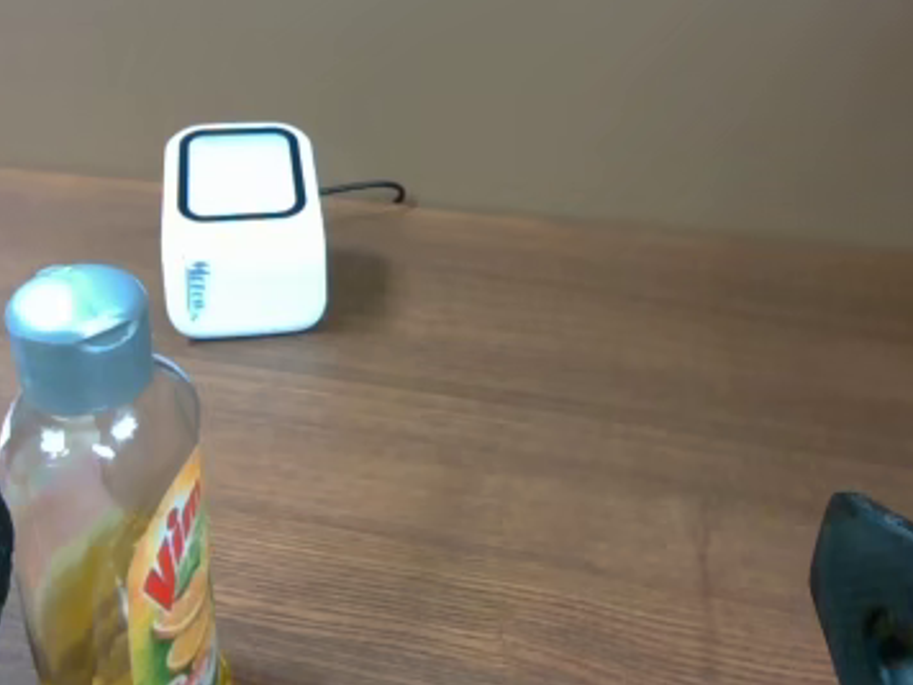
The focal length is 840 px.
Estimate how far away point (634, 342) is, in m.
0.48
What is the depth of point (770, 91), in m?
0.57
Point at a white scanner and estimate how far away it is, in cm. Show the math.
Location: (247, 262)
Edges: (162, 230), (324, 230)
Apparent size = 324 - 162 = 162 px
Real size ~ 8.8 cm
Depth = focal length * real size / apparent size = 840 * 8.8 / 162 = 45.6 cm
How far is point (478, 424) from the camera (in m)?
0.41
